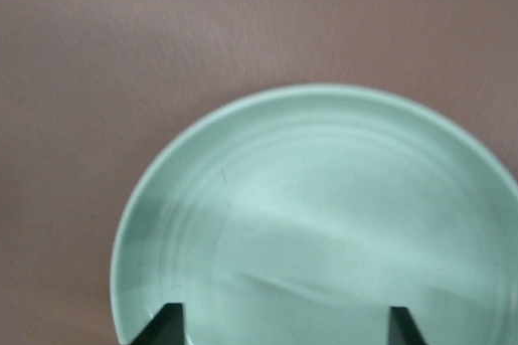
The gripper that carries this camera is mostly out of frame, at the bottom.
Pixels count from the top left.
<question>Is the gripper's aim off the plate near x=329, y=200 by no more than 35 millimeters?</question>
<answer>no</answer>
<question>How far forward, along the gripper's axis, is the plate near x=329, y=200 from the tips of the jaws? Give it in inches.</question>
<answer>1.2</answer>
